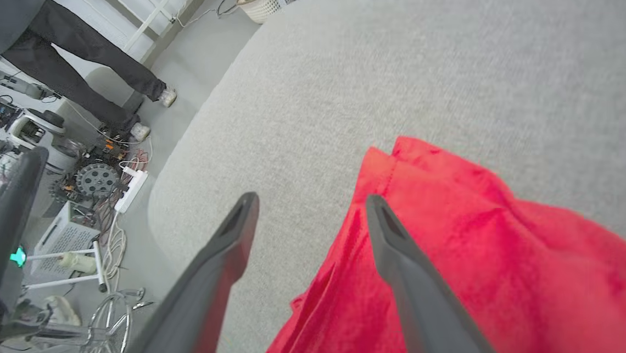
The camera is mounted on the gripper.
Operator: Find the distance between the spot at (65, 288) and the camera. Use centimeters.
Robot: I'd estimate 148.7 cm.
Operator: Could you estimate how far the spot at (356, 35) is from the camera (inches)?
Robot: Maybe 11.6 in.
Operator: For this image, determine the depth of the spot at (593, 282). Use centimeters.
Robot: 12.0 cm, roughly.
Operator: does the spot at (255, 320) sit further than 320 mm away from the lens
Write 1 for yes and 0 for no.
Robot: 0
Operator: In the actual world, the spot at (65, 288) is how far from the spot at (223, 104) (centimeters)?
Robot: They're about 189.0 cm apart.
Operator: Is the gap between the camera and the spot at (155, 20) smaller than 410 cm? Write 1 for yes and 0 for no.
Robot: 1
